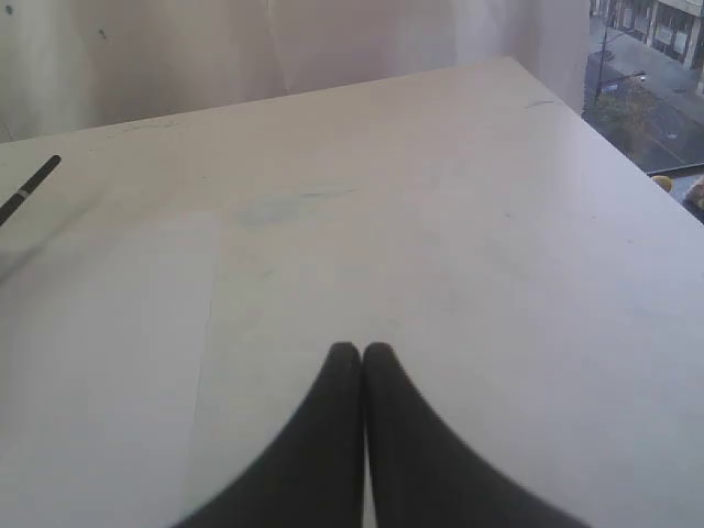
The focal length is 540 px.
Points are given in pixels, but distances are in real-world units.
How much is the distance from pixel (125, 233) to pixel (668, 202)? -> approx 44.5 cm
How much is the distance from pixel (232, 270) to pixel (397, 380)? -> approx 33.5 cm
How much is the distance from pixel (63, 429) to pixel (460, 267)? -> approx 26.8 cm
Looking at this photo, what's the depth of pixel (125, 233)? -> 48.4 cm or so.
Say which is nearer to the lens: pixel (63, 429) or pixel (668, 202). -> That would be pixel (63, 429).
